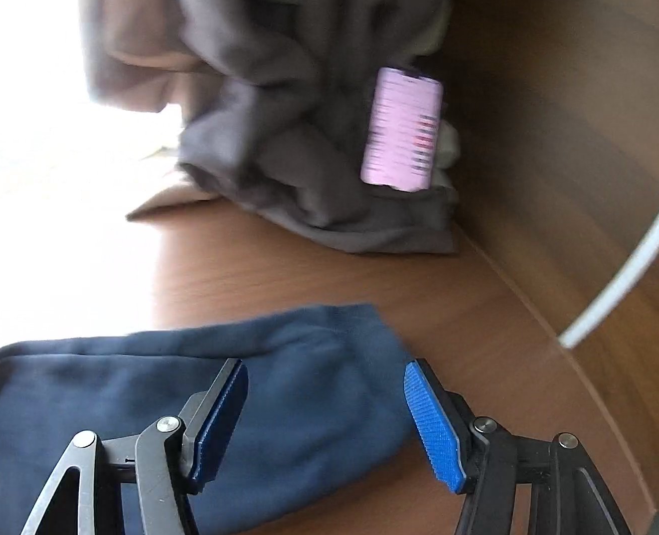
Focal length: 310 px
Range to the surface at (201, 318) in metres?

0.203

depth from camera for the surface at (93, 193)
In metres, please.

0.288

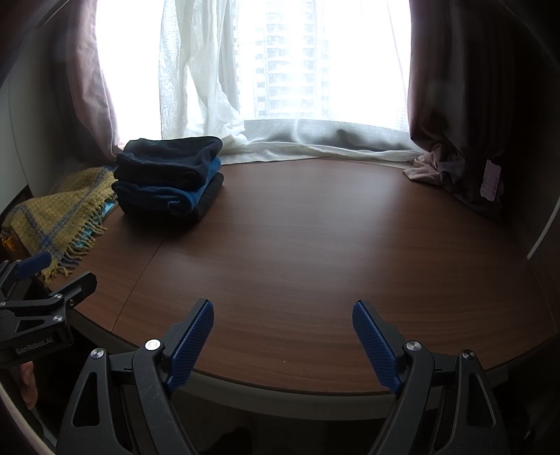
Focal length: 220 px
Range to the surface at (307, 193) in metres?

0.502

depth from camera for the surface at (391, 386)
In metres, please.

0.061

